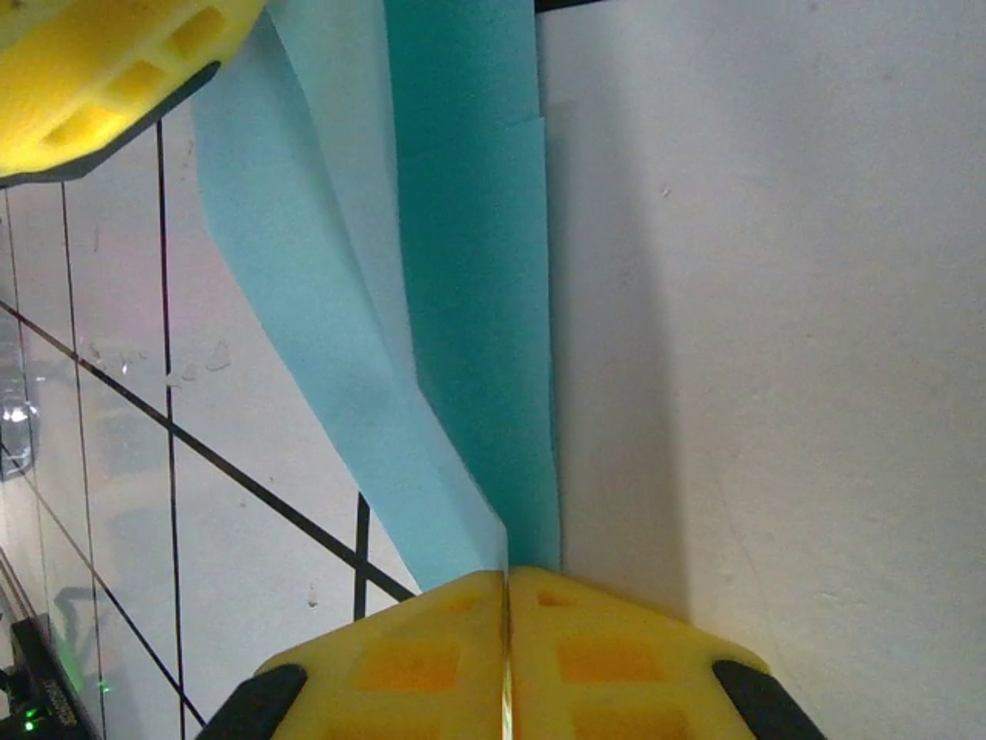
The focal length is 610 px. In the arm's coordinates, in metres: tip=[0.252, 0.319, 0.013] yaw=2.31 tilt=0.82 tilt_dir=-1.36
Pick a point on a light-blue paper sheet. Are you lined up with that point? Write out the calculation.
Light-blue paper sheet: pixel (372, 130)
Going straight down, the gripper lands at: (520, 593)
Error right in the picture ≈ -0.025 m
Error up in the picture ≈ 0.075 m
Picture right, in the arm's axes = (cos(yaw), sin(yaw)) = (cos(2.31), sin(2.31)) = (-0.674, 0.739)
Picture up, in the arm's axes = (-sin(yaw), cos(yaw)) = (-0.739, -0.674)
Move = error right * picture right + error up * picture up = -0.025 * (-0.674, 0.739) + 0.075 * (-0.739, -0.674) = (-0.039, -0.069) m
Goal = tip + move = (0.252, 0.319) + (-0.039, -0.069) = (0.213, 0.250) m
Distance to move = sqrt((-0.039)^2 + (-0.069)^2) = 0.079 m
Lined up (within 0.02 m)? 0.079 >= 0.02, so no
